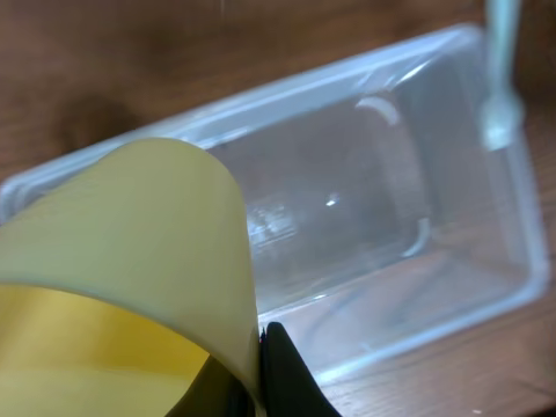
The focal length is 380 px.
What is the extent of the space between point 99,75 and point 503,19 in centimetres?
33.6

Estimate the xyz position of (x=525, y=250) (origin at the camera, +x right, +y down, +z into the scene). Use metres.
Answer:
(0.227, 0.039, 0.360)

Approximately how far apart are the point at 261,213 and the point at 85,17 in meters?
0.20

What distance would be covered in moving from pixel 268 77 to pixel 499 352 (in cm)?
33.3

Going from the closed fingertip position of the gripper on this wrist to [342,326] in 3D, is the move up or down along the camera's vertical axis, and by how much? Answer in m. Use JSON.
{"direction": "down", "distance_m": 0.070}

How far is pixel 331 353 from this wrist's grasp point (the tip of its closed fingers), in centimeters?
27.1

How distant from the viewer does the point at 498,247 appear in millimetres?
355

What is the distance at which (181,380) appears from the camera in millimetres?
114

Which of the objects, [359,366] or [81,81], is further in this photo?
[359,366]

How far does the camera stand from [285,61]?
0.30 meters

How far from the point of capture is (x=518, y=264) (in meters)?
0.36

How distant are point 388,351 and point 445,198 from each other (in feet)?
0.48

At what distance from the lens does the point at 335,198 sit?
325 mm

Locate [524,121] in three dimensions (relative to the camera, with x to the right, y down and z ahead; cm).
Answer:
(21.6, -7.7, 34.4)

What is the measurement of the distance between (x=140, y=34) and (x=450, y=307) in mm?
353

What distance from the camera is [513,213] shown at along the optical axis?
1.160 ft

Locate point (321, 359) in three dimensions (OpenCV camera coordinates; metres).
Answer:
(0.038, 0.136, 0.341)

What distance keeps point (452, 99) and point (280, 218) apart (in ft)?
0.59

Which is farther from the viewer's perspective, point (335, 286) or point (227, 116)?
point (335, 286)

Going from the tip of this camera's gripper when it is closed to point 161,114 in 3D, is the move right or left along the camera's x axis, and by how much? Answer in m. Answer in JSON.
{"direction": "left", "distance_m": 0.085}

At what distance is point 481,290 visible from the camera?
0.36m

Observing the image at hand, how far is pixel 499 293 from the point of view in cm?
36.1

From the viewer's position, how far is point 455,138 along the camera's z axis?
1.102ft

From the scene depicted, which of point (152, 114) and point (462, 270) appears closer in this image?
point (152, 114)

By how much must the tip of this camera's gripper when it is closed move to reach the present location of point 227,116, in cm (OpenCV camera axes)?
(-3.4, -10.8, 20.7)
